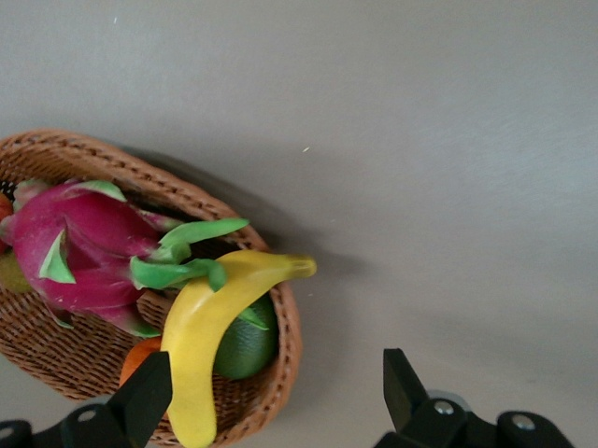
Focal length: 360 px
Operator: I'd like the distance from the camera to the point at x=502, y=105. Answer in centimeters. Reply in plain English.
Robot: From where the picture was taken, the point at x=502, y=105 is about 28.1 centimeters away.
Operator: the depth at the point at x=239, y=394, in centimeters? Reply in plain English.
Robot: In this image, the depth of the point at x=239, y=394 is roughly 33.0 centimeters.
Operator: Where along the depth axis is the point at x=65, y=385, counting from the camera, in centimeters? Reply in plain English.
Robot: The point at x=65, y=385 has a depth from the camera of 34.5 centimeters.
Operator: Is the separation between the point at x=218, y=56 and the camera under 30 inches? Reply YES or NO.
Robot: YES
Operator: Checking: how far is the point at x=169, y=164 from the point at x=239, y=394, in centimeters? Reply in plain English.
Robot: Straight-line distance, the point at x=169, y=164 to the point at x=239, y=394: 22.5 centimeters.
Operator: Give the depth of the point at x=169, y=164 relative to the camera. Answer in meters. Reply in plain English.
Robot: From the lens, the point at x=169, y=164 is about 0.345 meters away.
